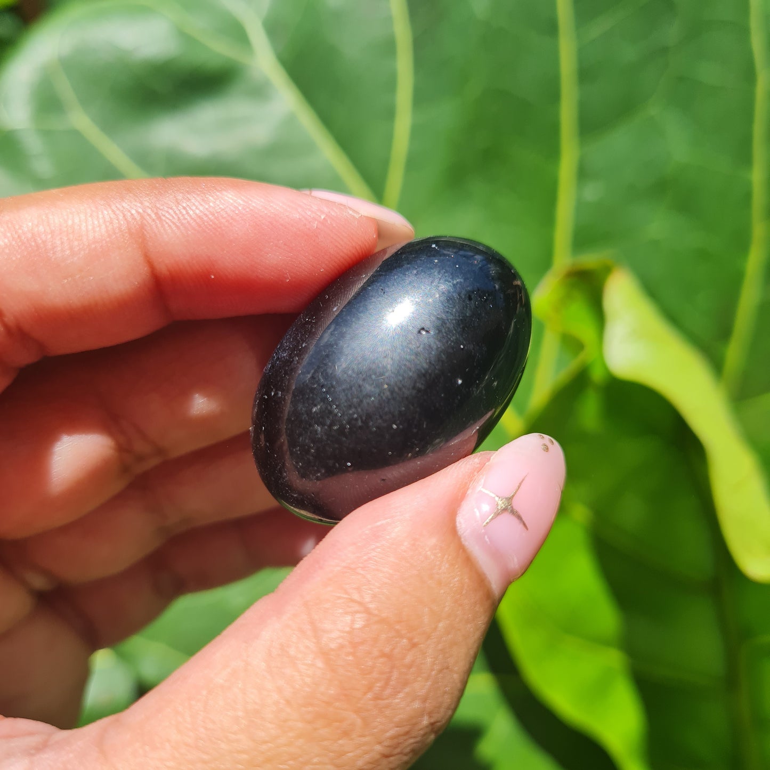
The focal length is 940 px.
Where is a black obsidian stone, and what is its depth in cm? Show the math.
Location: (390, 375)
Edge pixels: (268, 489), (508, 265)
Apparent size = sqrt((508 - 268)^2 + (489 - 265)^2) = 328 px
Actual size ≈ 3.6 cm
Distance = focal length * actual size / apparent size = 940 * 3.6 / 328 = 10.3 cm
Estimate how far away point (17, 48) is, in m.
0.151
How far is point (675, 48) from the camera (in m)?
0.136
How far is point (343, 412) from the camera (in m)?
0.101
